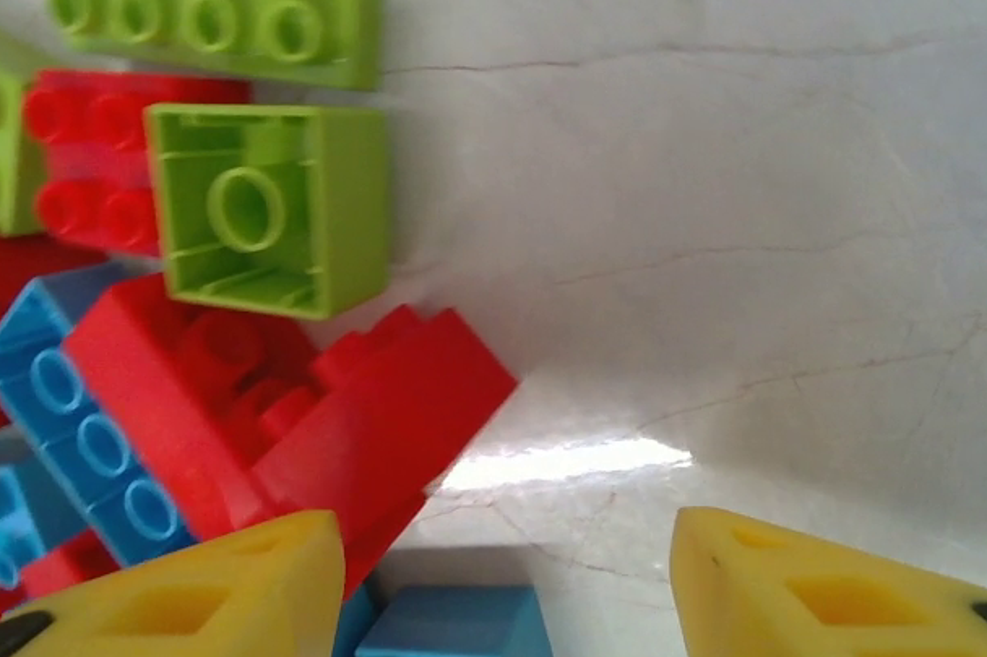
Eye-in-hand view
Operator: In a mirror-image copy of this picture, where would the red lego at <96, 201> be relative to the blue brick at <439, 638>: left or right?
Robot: right
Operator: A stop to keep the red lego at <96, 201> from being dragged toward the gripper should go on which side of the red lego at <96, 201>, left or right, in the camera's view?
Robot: right
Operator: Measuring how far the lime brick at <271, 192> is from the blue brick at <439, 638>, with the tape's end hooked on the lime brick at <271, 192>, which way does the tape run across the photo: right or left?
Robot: right
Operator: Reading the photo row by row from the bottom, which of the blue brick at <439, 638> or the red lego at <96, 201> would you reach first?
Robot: the blue brick
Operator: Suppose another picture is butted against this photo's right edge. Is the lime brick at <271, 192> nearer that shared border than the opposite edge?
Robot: no
